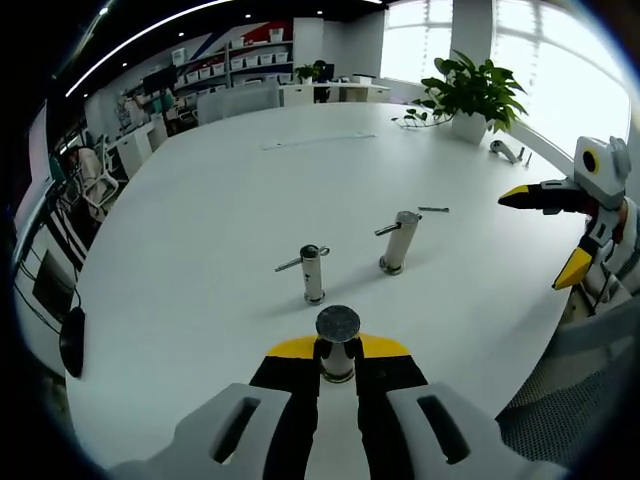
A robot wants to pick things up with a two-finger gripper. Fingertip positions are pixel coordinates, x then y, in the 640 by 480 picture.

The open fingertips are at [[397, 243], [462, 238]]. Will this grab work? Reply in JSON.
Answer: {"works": false, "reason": "finger_hits_object"}

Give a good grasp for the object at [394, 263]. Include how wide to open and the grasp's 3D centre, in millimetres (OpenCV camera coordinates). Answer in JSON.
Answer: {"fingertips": [[385, 221], [408, 269]], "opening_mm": 60, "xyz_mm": [56, -1, 187]}

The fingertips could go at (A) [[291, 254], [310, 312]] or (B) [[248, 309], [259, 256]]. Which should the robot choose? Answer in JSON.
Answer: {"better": "A", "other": "misses"}

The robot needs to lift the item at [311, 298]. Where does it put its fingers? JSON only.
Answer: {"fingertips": [[290, 258], [331, 304]]}

